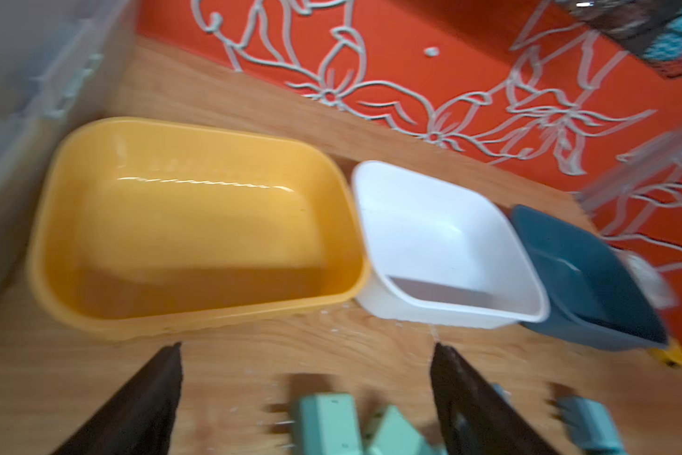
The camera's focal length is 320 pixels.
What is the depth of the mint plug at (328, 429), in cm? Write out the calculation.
True size ~ 5.0 cm
Edges: (291, 436), (358, 424)
Size in the image = sqrt((358 - 291)**2 + (436 - 424)**2) = 68 px
Distance from the camera = focal length * true size / size in the image = 320 * 5.0 / 68 = 23.5 cm
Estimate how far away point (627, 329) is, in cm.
47.5
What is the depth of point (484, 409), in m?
0.069
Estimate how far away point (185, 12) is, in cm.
43.3
